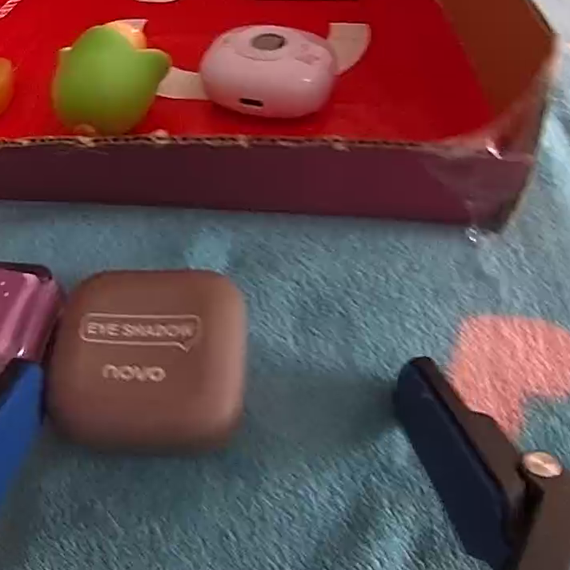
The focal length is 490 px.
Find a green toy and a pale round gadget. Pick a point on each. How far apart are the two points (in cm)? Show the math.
Green toy: pixel (108, 77), depth ≈ 16.6 cm
Pale round gadget: pixel (259, 70), depth ≈ 16.8 cm
Difference across the image ≈ 5.4 cm
Depth difference = 16.8 - 16.6 = 0.2 cm
Total distance = sqrt(difference across the image^2 + depth difference^2) = sqrt(5.4^2 + 0.2^2) = 5.4 cm
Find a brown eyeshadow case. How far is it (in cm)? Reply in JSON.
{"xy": [148, 351], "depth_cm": 11.1}
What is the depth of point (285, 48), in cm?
17.1
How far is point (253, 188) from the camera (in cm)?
14.0
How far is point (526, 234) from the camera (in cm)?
14.0
